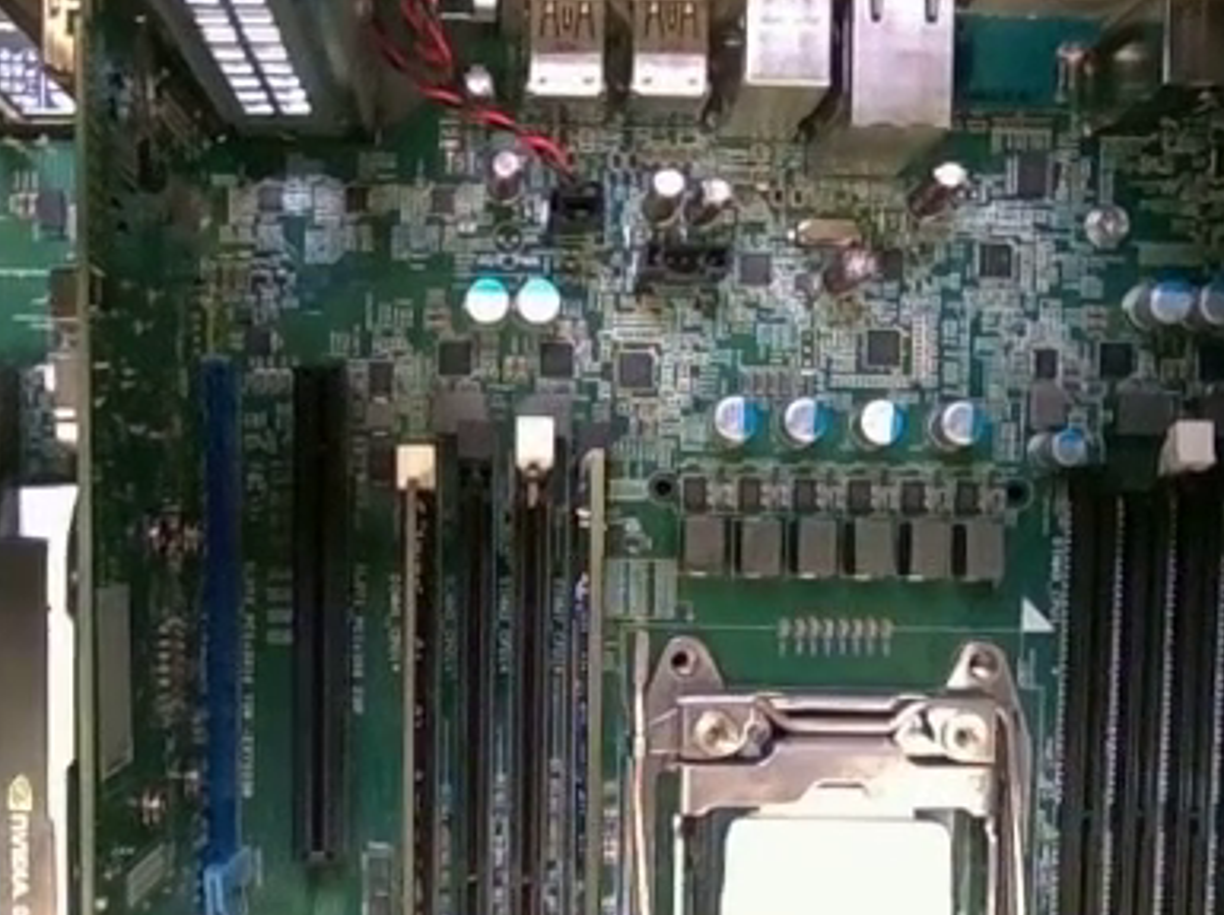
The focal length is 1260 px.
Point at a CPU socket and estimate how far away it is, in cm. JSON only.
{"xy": [825, 837], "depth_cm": 23.0}
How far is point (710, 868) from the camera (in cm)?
23.0
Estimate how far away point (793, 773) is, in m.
0.23
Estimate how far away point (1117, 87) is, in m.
0.22
